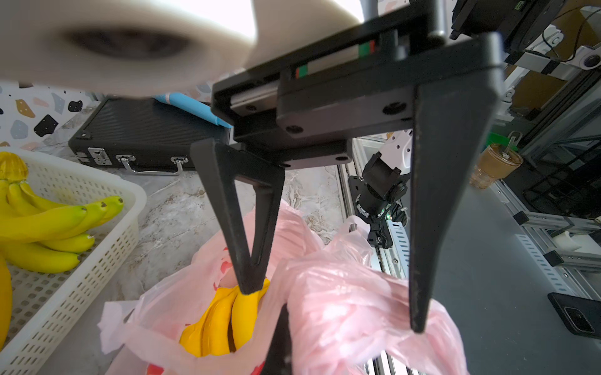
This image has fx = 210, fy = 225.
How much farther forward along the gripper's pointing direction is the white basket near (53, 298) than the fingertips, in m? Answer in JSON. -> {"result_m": 0.089}
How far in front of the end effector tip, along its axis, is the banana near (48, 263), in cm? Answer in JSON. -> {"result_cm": 16.6}
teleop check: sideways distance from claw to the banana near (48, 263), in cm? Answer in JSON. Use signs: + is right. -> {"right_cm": -35.6}
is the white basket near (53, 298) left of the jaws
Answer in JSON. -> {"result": true}
